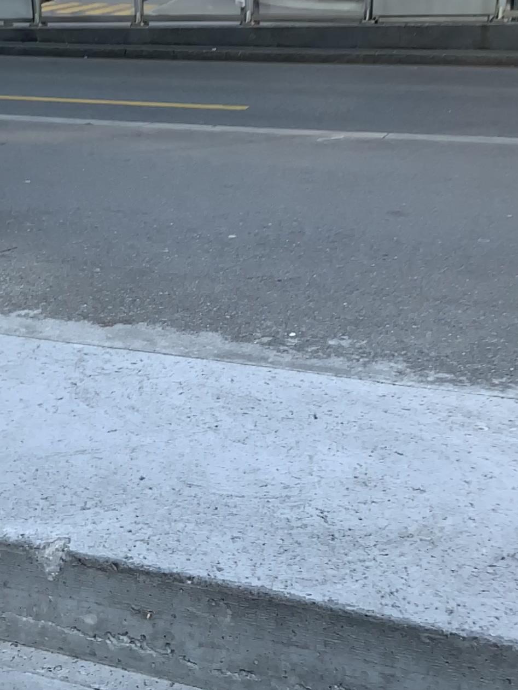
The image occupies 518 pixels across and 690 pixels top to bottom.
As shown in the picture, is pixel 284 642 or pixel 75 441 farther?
pixel 75 441

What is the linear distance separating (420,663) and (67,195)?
96.0 inches

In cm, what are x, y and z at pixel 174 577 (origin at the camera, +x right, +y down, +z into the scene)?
(-11, 30, 114)

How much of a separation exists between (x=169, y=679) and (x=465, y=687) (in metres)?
0.39

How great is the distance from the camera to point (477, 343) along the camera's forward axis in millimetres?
1859

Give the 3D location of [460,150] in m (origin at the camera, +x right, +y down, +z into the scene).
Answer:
(0.91, -0.88, 3.97)

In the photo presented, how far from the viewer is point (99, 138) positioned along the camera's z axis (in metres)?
4.29

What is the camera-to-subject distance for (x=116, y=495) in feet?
4.21

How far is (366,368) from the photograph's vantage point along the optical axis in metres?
1.74

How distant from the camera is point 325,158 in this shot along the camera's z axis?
380cm

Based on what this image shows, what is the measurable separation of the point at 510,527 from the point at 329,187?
222 centimetres

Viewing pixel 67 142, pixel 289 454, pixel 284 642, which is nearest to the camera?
pixel 284 642

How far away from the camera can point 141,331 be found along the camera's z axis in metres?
1.89

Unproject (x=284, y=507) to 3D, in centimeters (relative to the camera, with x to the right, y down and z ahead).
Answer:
(4, 23, 126)

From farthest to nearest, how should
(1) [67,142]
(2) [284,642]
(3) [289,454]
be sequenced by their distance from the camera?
(1) [67,142], (3) [289,454], (2) [284,642]

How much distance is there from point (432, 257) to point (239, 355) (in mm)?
896

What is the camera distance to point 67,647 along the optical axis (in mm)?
1218

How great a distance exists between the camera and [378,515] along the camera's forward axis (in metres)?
1.24

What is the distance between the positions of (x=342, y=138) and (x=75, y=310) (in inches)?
102

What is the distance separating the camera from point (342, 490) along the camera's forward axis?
1.30 metres

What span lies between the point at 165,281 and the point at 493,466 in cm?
110
